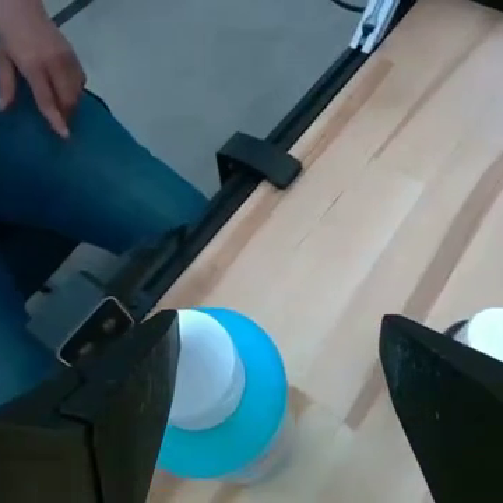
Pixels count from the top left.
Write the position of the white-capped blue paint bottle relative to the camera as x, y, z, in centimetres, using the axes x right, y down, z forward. [-0.3, 5.2, 13.1]
